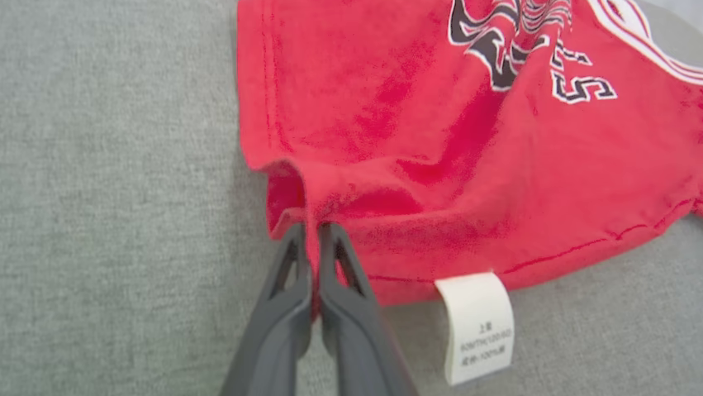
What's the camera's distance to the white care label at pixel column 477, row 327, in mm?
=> 118
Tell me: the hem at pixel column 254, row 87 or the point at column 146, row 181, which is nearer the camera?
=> point at column 146, row 181
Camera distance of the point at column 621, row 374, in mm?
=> 174
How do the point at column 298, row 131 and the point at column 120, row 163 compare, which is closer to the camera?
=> point at column 120, row 163
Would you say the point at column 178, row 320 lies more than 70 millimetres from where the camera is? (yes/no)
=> Yes.
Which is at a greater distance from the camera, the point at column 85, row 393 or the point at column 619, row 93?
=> point at column 619, row 93
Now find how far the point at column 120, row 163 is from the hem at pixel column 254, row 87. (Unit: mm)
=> 62
